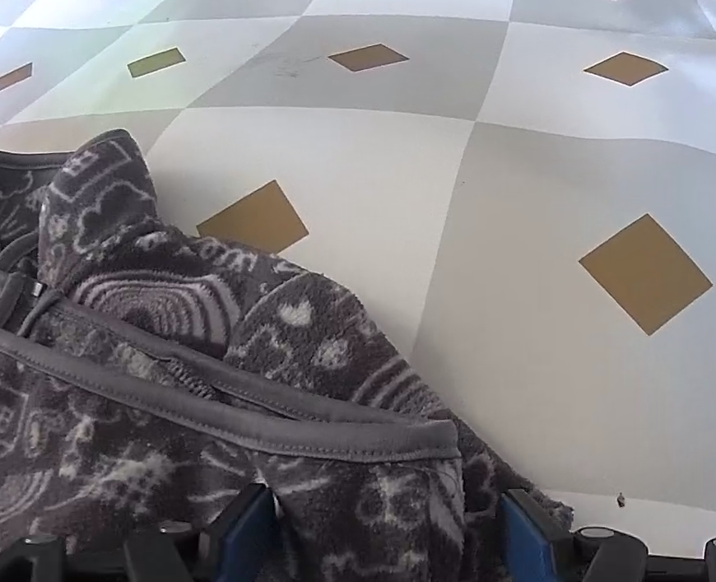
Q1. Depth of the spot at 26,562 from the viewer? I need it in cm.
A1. 7.6 centimetres

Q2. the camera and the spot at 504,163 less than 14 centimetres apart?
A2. no

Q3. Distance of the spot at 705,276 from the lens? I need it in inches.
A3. 8.7 inches

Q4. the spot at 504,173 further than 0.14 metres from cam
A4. yes

